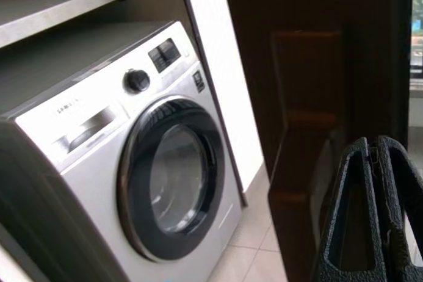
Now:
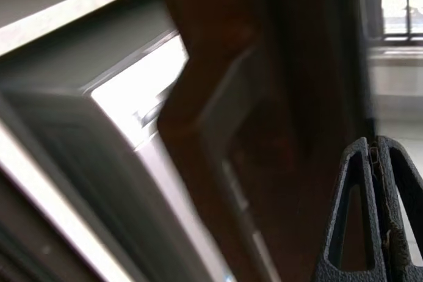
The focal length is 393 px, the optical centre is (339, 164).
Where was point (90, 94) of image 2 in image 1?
[14, 120]
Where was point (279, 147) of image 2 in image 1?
moved
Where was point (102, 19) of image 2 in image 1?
[35, 44]
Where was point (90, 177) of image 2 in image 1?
[13, 201]
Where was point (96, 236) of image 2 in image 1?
[13, 259]
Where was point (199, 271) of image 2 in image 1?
out of view
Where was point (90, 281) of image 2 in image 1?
out of view
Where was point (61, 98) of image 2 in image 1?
out of view
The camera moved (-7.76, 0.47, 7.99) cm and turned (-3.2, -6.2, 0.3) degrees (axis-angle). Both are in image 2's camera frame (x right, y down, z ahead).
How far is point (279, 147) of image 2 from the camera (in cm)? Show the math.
Same point in image 1: it moved, so can't triangulate
Estimated depth ≈ 18.8 cm
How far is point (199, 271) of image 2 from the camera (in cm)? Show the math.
Same point in image 1: out of view, so can't triangulate
Estimated depth ≈ 102.6 cm
